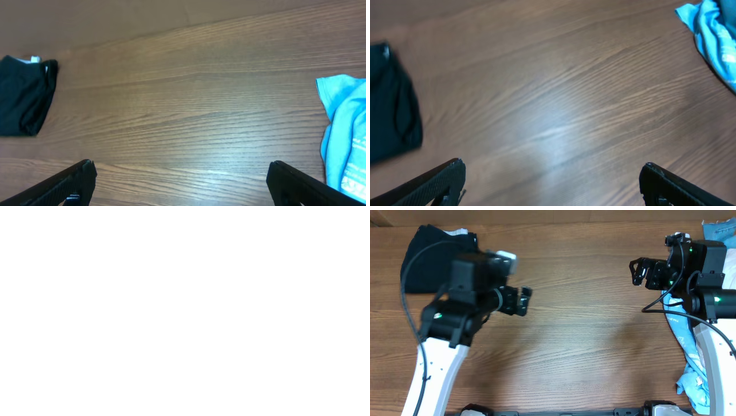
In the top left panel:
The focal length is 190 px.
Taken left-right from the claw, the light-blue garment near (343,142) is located 254mm to the right.
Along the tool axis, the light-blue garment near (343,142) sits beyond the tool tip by 166mm.
